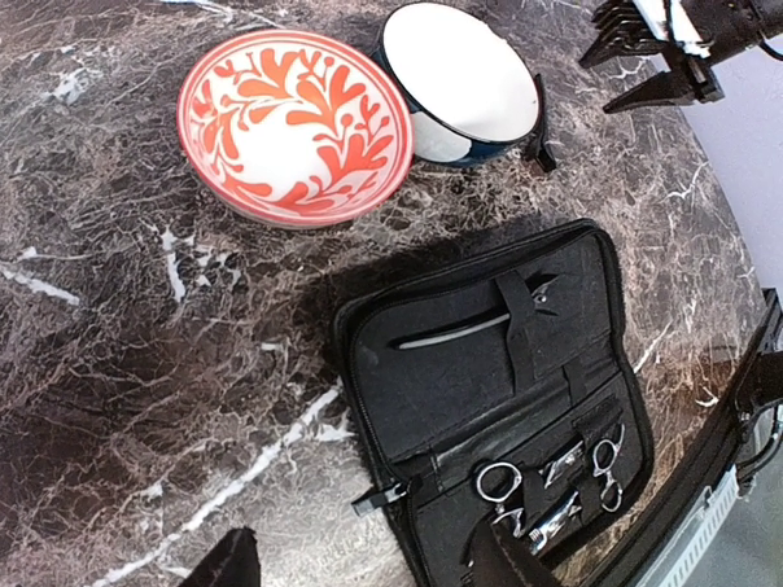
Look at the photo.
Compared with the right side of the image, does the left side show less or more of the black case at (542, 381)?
Less.

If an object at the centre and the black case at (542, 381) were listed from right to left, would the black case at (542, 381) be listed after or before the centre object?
Before.

